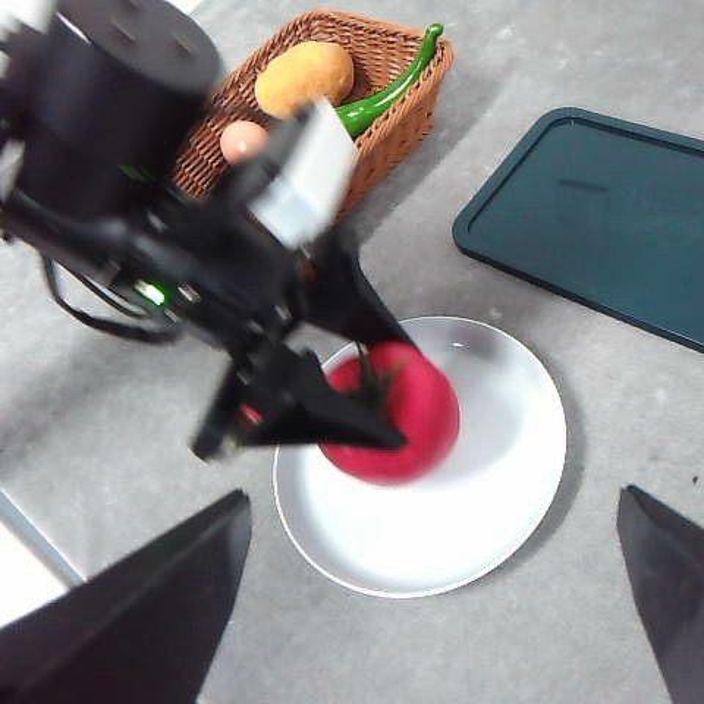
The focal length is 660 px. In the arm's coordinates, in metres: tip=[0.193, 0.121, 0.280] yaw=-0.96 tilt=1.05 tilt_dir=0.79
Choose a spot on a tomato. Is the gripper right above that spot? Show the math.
Tomato: at (417, 402)
Where the gripper would land: below the picture
Gap right in the picture: about -0.059 m
Gap up in the picture: about 0.137 m
Picture right, in the arm's axes = (cos(yaw), sin(yaw)) = (cos(-0.96), sin(-0.96)) = (0.574, -0.819)
Picture up, in the arm's axes = (-sin(yaw), cos(yaw)) = (0.819, 0.574)
Move = gap right * picture right + gap up * picture up = -0.059 * (0.574, -0.819) + 0.137 * (0.819, 0.574) = (0.078, 0.127) m
Goal = tip + move = (0.193, 0.121) + (0.078, 0.127) = (0.271, 0.248) m
Length of the move = sqrt(0.078^2 + 0.127^2) = 0.149 m
Lined up (within 0.02 m)? 0.149 >= 0.02, so no
